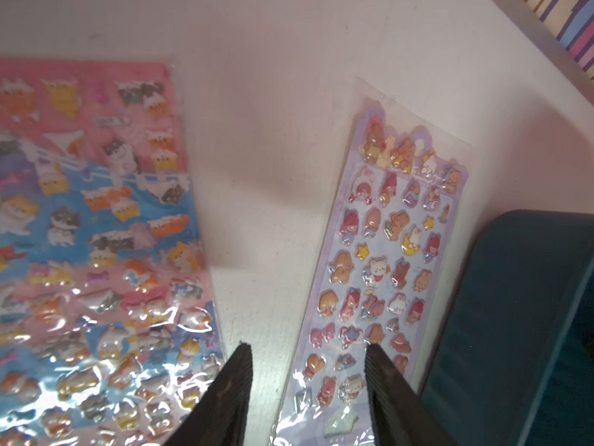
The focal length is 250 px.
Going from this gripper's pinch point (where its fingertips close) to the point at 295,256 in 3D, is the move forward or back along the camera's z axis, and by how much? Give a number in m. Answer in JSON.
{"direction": "forward", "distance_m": 0.036}

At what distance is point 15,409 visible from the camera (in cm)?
10.1

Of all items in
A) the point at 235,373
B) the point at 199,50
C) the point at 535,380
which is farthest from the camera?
the point at 535,380

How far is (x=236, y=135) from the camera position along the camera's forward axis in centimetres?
11.0

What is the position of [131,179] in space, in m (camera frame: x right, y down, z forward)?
(-0.064, -0.016, 0.099)

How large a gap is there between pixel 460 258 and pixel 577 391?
17.2cm

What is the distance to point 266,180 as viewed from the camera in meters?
0.118

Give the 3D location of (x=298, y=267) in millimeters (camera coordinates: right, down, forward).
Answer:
(1, 22, 134)

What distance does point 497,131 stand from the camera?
0.556ft

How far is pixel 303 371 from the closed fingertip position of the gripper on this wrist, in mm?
61

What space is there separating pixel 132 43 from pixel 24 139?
0.155 ft

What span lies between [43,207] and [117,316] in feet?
0.152

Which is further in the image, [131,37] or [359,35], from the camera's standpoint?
[359,35]

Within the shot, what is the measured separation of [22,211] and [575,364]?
0.382 metres

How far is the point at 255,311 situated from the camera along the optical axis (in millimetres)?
130

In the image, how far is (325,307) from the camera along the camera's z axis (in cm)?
14.4

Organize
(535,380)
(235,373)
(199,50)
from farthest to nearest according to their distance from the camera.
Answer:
(535,380), (199,50), (235,373)

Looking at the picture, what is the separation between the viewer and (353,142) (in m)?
0.131

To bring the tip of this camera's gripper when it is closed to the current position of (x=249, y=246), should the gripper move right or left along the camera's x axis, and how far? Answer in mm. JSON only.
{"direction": "left", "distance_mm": 27}

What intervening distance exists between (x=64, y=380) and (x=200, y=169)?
96 mm

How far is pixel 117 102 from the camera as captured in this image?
3.66 inches

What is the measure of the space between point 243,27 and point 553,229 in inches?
7.57

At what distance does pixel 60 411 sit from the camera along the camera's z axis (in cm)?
10.6

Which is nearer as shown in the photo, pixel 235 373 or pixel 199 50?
pixel 235 373

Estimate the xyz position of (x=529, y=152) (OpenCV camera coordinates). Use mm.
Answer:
(183, -52, 187)

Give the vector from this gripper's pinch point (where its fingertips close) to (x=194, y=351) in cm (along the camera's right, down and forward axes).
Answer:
(-5.2, 0.8, 2.5)
